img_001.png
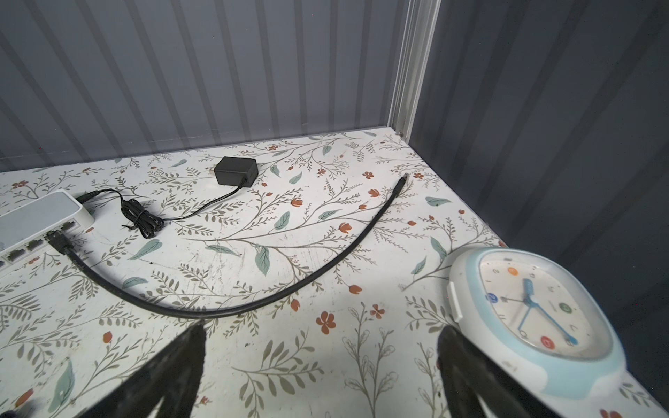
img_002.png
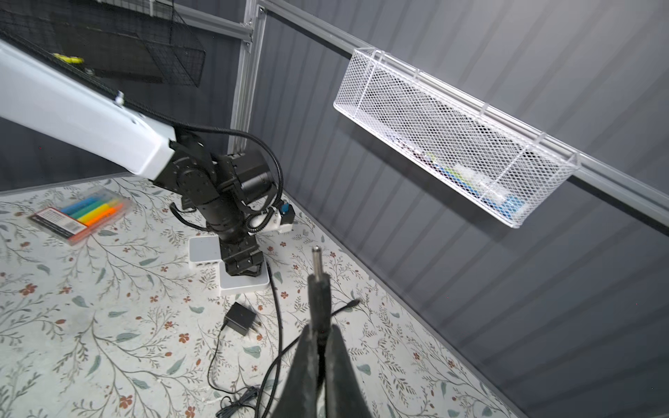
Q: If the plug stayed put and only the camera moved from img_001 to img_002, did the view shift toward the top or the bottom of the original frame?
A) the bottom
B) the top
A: B) the top
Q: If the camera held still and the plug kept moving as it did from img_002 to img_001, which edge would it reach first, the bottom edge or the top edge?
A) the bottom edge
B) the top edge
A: B) the top edge
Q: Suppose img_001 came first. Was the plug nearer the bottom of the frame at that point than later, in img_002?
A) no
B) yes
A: A) no
